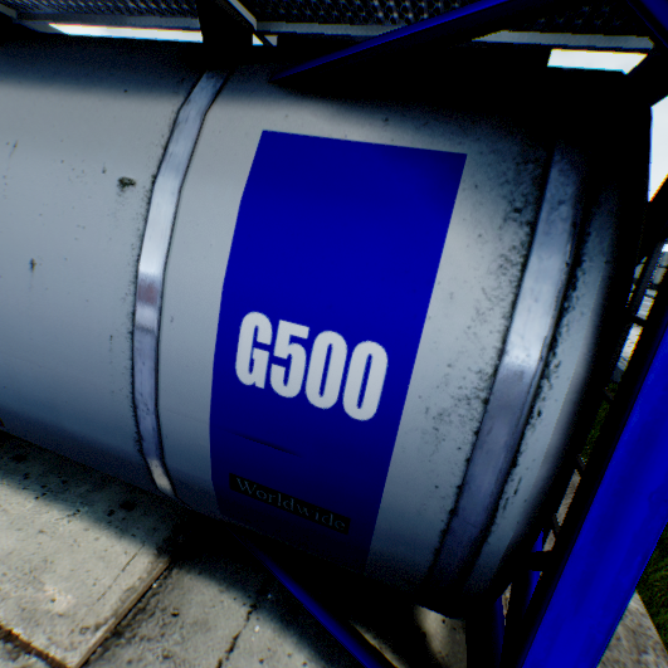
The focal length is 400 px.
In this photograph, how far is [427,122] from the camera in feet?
4.65

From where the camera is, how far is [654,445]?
120cm

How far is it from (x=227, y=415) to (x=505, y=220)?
1.26 meters

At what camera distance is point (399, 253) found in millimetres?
1358

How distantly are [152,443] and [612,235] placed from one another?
1978mm

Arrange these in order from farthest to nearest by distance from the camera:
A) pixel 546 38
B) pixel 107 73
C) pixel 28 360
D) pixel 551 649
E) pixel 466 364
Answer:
1. pixel 28 360
2. pixel 107 73
3. pixel 546 38
4. pixel 551 649
5. pixel 466 364

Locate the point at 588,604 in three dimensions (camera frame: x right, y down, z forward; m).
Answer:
(0.83, 0.88, 1.37)

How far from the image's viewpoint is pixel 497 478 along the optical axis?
54.5 inches

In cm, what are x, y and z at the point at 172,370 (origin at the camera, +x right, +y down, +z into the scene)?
(-68, 15, 167)

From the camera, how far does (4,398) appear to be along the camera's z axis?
7.02 feet

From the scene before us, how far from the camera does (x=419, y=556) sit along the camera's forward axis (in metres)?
1.62

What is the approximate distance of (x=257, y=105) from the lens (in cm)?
157

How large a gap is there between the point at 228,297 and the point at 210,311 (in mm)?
99

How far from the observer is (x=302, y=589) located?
6.79 feet

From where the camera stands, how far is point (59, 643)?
1.88 meters

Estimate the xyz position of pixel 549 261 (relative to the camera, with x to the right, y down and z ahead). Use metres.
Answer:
(0.65, -0.22, 1.25)

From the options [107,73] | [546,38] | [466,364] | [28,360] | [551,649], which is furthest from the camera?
[28,360]

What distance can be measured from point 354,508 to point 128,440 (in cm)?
114

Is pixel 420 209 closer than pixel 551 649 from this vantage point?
Yes

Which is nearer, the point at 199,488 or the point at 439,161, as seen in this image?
the point at 439,161

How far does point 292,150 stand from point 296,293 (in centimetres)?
54

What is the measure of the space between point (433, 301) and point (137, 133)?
139cm
